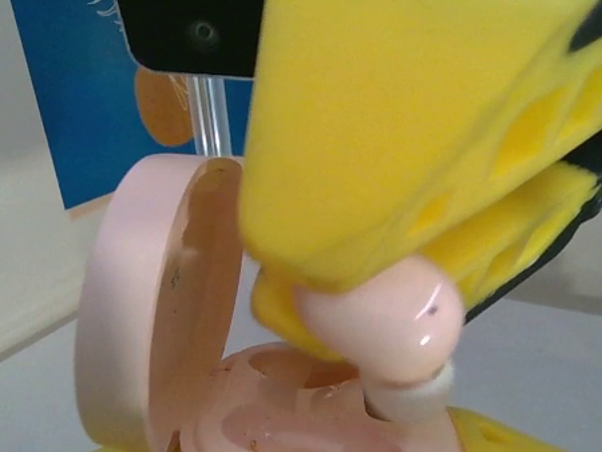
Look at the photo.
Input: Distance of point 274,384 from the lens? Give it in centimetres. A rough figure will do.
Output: Around 8 cm
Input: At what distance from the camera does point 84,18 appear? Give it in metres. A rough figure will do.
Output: Around 0.65 m
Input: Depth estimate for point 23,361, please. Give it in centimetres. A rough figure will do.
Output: Around 57 cm
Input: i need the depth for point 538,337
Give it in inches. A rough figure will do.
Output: Around 22 in
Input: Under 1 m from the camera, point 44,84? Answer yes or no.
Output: Yes
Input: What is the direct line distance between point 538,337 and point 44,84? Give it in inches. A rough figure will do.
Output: Around 24 in
